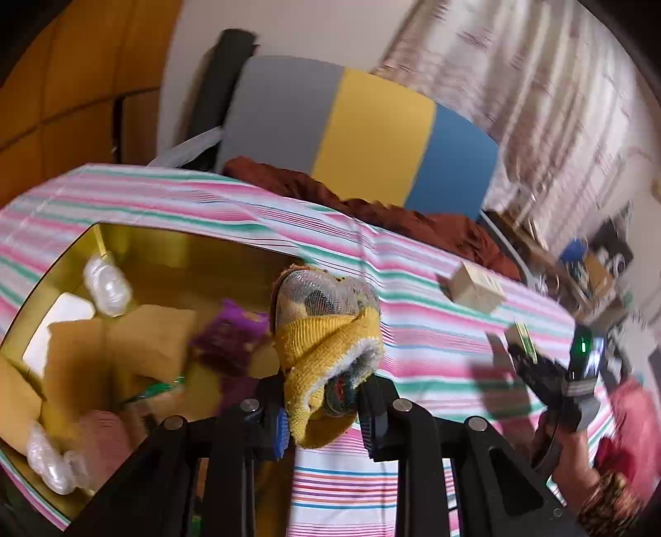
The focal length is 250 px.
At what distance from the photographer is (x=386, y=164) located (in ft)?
2.798

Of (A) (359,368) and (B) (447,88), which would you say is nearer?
(A) (359,368)

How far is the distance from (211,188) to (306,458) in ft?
1.402

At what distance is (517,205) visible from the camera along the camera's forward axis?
1.033m

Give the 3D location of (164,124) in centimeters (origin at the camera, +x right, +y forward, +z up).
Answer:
(-84.5, 93.0, 86.3)

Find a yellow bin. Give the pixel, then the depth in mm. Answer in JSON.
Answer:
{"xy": [186, 252], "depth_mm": 247}

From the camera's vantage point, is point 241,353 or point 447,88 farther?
point 447,88

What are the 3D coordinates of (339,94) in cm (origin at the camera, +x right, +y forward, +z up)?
(5.1, 71.7, 69.4)

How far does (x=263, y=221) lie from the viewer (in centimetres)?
36.3

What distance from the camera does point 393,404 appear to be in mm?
75

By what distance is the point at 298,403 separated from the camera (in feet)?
0.248

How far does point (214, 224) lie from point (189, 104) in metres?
1.116

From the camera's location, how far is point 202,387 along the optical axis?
0.589 ft

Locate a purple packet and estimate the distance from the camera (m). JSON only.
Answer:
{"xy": [229, 337], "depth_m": 0.195}

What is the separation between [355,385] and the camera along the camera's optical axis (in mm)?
87

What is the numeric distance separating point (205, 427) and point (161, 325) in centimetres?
14.6

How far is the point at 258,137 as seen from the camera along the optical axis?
0.792 metres

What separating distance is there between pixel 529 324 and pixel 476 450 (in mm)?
560

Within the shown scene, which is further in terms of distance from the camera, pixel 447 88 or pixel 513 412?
pixel 447 88
